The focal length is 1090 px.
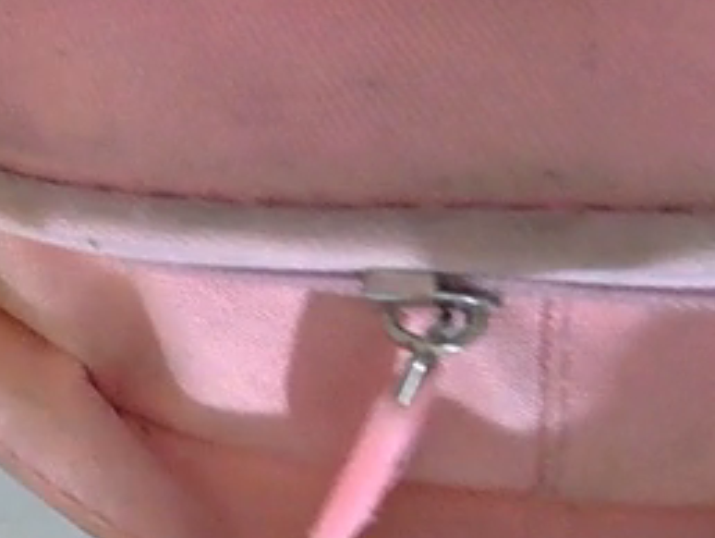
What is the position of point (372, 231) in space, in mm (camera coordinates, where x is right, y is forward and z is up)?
(1, 102, 4)

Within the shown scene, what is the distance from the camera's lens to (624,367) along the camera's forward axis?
0.121 metres

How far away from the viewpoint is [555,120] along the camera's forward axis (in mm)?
99

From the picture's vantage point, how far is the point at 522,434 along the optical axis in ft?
0.422

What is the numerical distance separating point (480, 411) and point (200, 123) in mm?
48

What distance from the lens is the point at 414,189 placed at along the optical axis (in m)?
0.102

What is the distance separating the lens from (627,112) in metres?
0.099

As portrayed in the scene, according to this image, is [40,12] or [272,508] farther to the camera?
[272,508]

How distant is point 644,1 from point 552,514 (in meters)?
0.065

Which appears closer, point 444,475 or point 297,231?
point 297,231

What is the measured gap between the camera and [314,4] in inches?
3.98

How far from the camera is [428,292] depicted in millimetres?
104

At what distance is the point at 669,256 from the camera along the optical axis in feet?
0.322

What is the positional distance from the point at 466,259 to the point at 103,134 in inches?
1.48

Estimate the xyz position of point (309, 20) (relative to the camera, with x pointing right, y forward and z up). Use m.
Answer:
(-0.005, 0.101, 0.023)

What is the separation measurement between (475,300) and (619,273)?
0.014 meters

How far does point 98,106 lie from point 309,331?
0.121 feet

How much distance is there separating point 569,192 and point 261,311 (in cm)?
4.2

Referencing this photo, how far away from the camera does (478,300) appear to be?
0.105 m

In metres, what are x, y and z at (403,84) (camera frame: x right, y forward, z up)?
(0.004, 0.101, 0.017)

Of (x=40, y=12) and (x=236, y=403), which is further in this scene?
(x=236, y=403)
